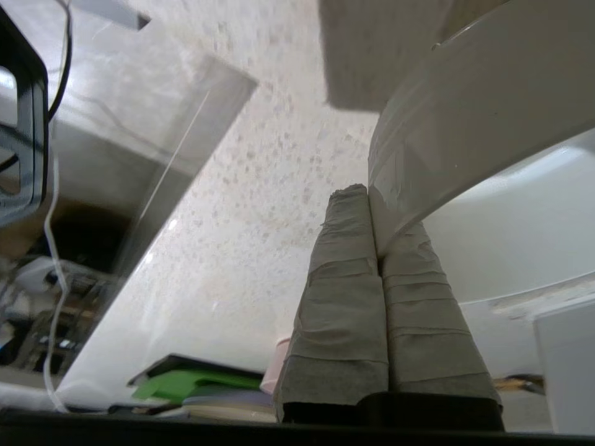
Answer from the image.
Given the spot at (x=5, y=151) and the spot at (x=108, y=397), return the one farther from the camera.
Answer: The spot at (x=108, y=397)
Between the spot at (x=33, y=117) and the spot at (x=426, y=37), which is at greater depth?
Answer: The spot at (x=33, y=117)
When you look at this photo, can you tell me which of the two, the spot at (x=17, y=147) or the spot at (x=320, y=187), is positioned farther away from the camera that took it?
Answer: The spot at (x=17, y=147)
I need to know if the spot at (x=3, y=185) is closer than 5 inches to the camera. (yes/no)
Answer: No
how far is the spot at (x=33, y=117) from the spot at (x=108, y=397) in real life
I need it in inches.
Answer: Around 37.7 inches
